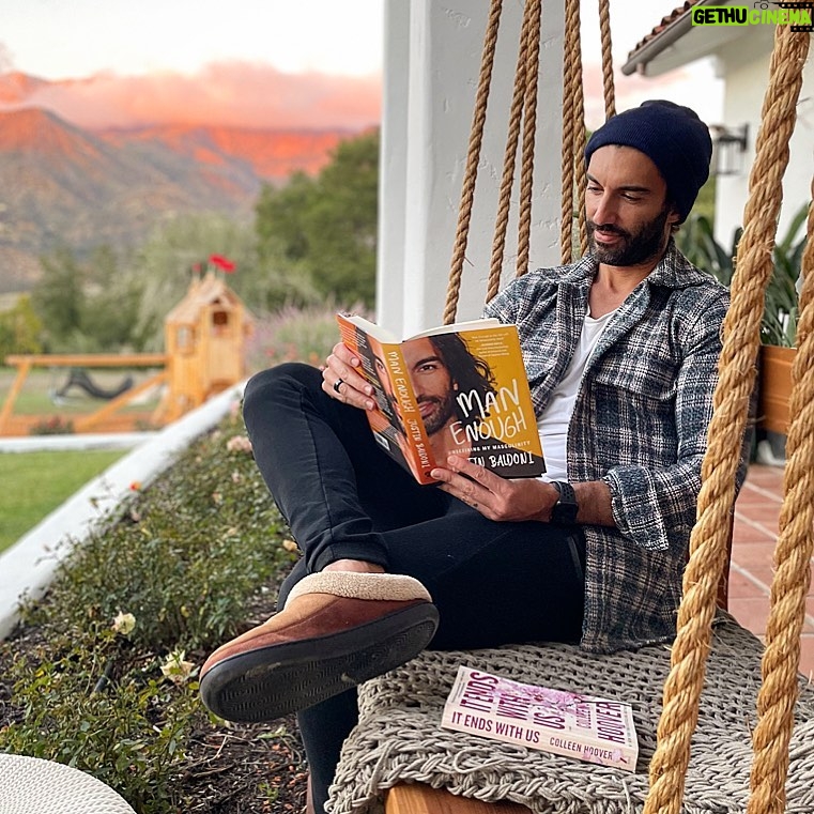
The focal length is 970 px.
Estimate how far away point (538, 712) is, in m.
1.23
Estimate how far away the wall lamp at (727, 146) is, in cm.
631.6
